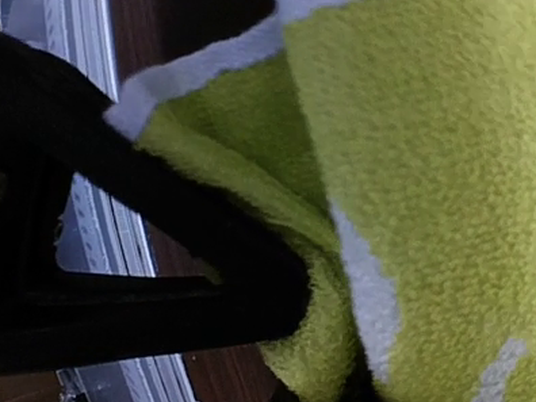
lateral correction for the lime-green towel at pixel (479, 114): Right.
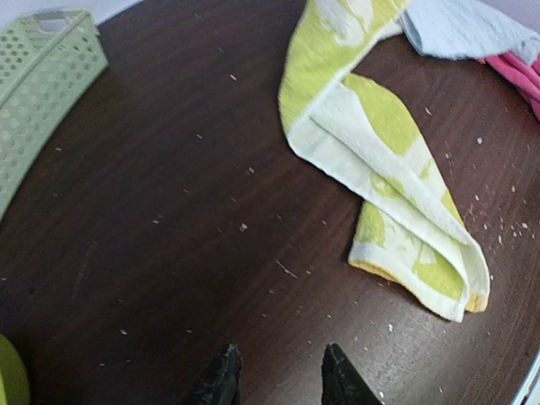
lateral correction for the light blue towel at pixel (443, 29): Right.
